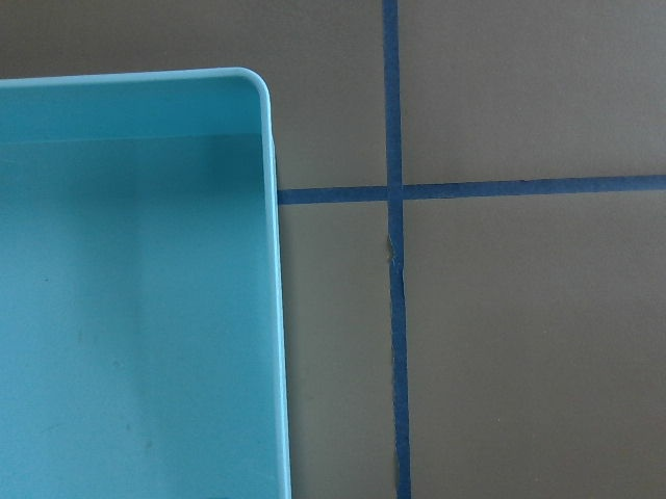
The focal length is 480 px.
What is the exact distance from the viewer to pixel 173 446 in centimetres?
33.4

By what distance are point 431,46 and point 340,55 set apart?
61 mm

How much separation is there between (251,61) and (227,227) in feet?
0.370

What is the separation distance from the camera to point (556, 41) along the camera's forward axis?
0.325 m

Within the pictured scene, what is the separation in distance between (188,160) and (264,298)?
107mm

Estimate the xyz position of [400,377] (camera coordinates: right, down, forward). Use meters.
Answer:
(0.046, 0.091, 0.335)

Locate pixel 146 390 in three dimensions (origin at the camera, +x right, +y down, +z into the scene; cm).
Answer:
(-13.0, 9.8, 33.2)

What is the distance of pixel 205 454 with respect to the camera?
334 mm

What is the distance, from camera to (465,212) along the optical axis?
0.330 metres

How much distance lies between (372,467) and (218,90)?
0.871ft

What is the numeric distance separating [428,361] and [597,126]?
198mm

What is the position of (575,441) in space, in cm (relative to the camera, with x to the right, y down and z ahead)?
(17.0, 13.6, 33.8)

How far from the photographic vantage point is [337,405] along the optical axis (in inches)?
13.19

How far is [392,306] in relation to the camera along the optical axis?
0.332 m

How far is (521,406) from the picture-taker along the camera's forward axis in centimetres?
33.6

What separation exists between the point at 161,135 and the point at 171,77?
10.8 centimetres

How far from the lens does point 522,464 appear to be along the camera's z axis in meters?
0.338

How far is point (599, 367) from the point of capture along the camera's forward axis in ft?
1.101
